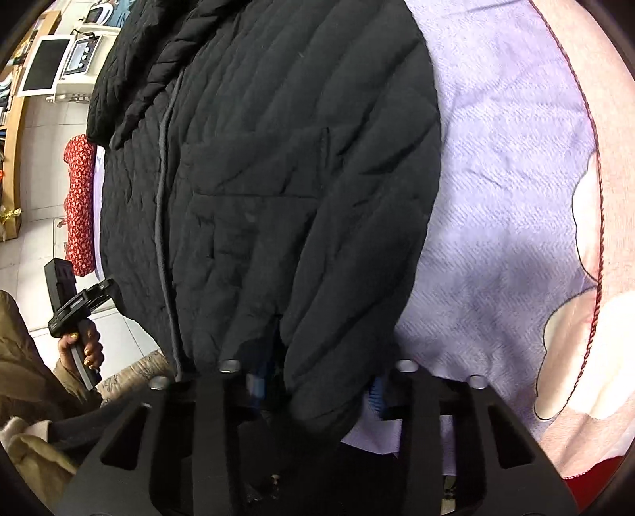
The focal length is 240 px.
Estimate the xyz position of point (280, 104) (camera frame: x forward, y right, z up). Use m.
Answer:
(0.108, -0.019, 0.080)

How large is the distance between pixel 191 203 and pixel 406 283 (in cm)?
13.5

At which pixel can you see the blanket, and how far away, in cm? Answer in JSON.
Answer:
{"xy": [516, 199], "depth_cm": 7.3}

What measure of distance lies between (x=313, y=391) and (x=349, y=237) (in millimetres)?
68

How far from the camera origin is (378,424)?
10.8 cm

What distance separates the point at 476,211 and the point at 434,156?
2.8 cm

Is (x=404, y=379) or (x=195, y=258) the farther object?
(x=195, y=258)

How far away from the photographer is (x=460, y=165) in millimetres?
85

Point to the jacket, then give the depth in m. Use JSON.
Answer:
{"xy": [278, 179], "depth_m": 0.118}

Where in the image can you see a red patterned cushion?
[79, 199]

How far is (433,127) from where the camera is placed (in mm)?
83

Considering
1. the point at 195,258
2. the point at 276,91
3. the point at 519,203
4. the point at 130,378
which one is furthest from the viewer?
the point at 130,378

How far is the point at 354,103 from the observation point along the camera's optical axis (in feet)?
0.29

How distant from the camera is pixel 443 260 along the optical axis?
95 millimetres

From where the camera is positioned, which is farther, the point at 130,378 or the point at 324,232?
the point at 130,378

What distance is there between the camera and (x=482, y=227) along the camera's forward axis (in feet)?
0.28

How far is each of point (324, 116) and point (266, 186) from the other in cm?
4.7

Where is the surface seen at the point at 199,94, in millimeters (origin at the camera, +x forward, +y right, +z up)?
(134, -87, 120)

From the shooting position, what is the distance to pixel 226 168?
0.12 m

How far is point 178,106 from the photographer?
0.15 m
